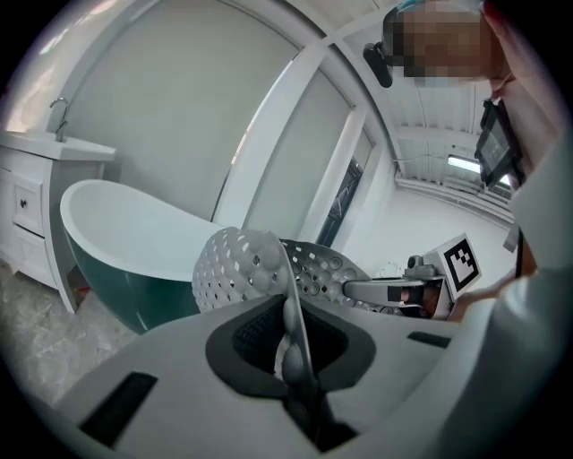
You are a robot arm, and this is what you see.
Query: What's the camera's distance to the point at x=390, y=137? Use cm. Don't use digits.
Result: One hundred sixty-seven centimetres.
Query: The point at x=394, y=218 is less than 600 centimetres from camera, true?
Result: Yes.
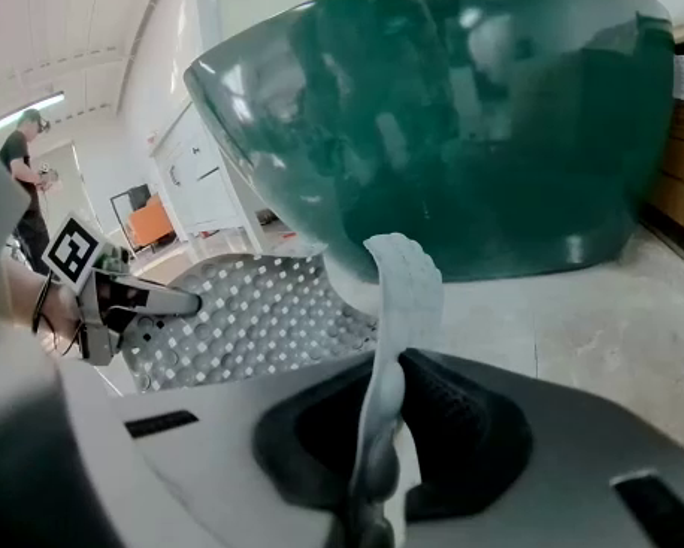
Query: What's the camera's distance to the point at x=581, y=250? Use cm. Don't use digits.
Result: Twenty-seven centimetres.
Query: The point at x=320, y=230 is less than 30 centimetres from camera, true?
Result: No.
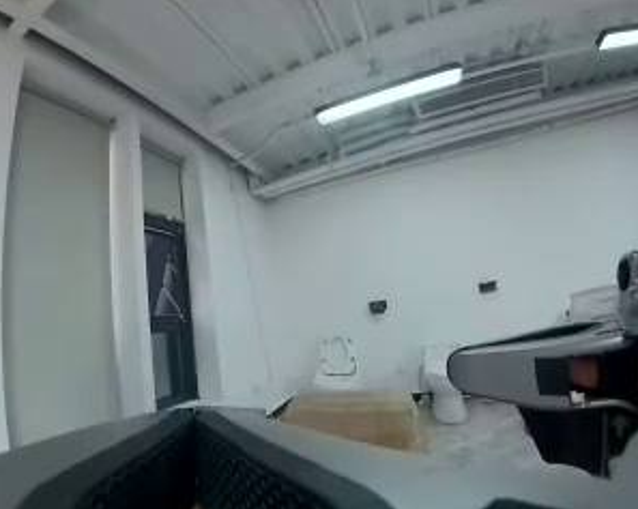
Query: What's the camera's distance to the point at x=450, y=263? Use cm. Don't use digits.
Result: Three hundred fifty-five centimetres.
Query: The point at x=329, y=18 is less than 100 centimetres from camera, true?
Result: No.
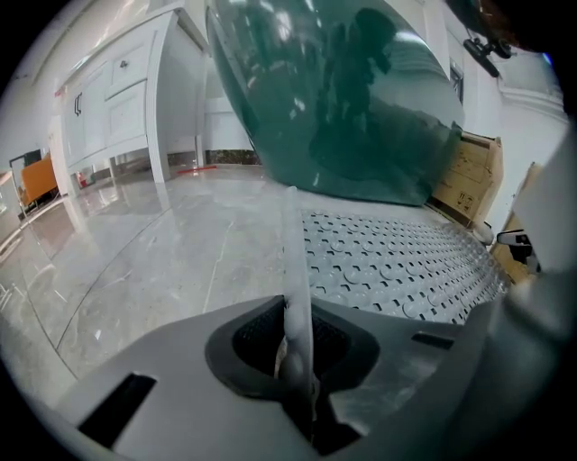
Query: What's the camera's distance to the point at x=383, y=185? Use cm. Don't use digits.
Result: Thirty-seven centimetres.
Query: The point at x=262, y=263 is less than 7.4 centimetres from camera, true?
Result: No.
